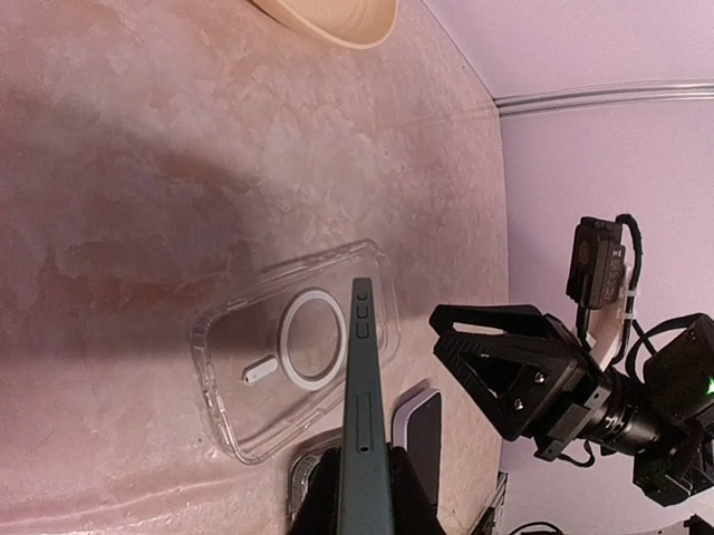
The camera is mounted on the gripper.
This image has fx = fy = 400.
- the surface at <169, 237> camera distance: 14.3 centimetres.
- the surface at <198, 201> camera distance: 15.5 centimetres.
- the surface at <445, 132> camera distance: 40.6 centimetres.
- the surface at <273, 509> camera distance: 18.1 centimetres.
